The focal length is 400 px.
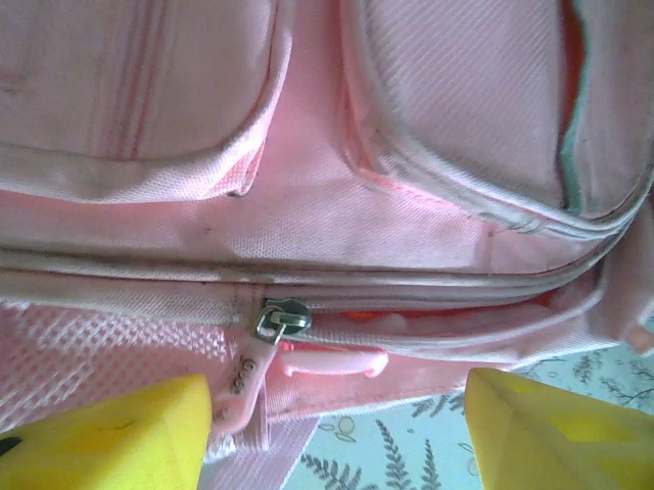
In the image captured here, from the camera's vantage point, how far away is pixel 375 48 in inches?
4.05

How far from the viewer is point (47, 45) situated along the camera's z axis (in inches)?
3.54

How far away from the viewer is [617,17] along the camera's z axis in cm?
15.7

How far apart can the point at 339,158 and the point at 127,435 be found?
0.273ft

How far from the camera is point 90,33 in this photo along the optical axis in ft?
0.301

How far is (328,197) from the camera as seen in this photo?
0.376 ft

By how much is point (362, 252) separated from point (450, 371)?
0.069m

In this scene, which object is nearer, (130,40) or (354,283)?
(130,40)

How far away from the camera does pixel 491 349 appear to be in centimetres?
14.4

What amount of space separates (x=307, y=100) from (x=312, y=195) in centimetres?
2.6

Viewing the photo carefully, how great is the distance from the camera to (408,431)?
18.7 centimetres

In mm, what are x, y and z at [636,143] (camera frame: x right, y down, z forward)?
(119, -40, 153)

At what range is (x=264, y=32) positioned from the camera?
95 millimetres

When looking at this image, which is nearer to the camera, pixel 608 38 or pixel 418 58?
pixel 418 58

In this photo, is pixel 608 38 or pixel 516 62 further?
pixel 608 38

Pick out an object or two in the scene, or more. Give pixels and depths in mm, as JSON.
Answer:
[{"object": "metal zipper slider", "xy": [281, 319], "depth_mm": 109}, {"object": "bag", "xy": [429, 112], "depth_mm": 109}]

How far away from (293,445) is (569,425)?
118mm

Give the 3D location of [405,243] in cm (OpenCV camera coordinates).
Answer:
(2.3, -0.1, 12.6)
